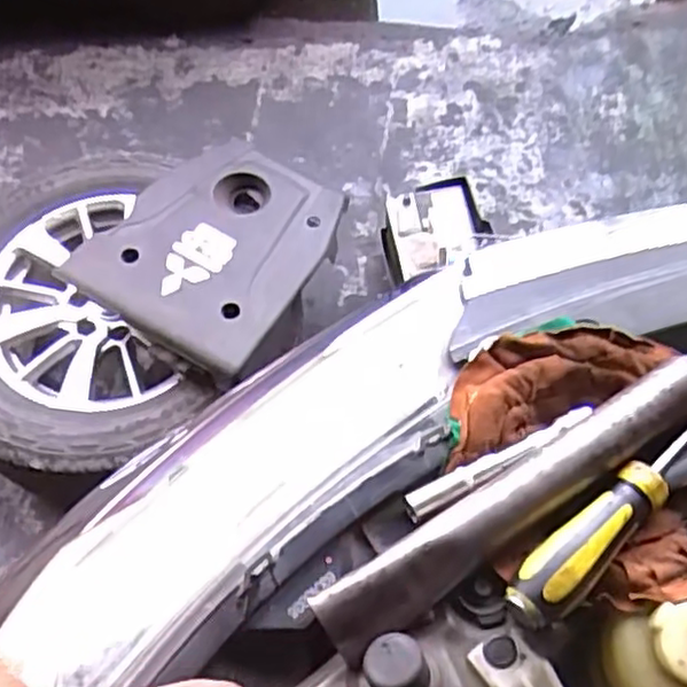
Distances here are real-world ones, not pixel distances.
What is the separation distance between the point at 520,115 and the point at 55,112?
3.933 ft

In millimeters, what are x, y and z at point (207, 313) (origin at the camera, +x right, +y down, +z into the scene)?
(-247, -53, 1400)

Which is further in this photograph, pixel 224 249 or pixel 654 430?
pixel 224 249

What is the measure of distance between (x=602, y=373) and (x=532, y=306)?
0.073 metres

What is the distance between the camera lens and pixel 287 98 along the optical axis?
6.872 feet

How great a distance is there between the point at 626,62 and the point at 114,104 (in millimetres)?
1345

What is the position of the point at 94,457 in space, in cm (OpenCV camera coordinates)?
(-43.7, 20.0, 135.1)

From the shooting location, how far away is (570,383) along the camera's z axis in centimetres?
43.9

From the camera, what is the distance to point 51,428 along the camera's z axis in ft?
4.497

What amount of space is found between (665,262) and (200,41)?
1.848 metres

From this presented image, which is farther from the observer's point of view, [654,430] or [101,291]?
[101,291]

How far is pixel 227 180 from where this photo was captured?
1566mm

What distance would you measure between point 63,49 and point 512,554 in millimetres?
2169

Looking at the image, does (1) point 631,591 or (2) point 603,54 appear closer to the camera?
(1) point 631,591

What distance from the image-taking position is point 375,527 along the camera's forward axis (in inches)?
16.44

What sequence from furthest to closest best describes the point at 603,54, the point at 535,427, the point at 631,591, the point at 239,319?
the point at 603,54, the point at 239,319, the point at 535,427, the point at 631,591

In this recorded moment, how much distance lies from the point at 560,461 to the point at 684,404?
0.268 ft

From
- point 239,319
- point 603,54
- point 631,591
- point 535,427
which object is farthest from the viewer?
point 603,54

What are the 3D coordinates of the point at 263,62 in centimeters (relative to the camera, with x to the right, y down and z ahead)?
(-21.4, -75.0, 209.1)

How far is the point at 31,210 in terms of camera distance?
62.69 inches

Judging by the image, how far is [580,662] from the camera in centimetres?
39.9

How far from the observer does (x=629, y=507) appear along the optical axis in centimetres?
38.8

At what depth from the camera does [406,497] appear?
409 millimetres
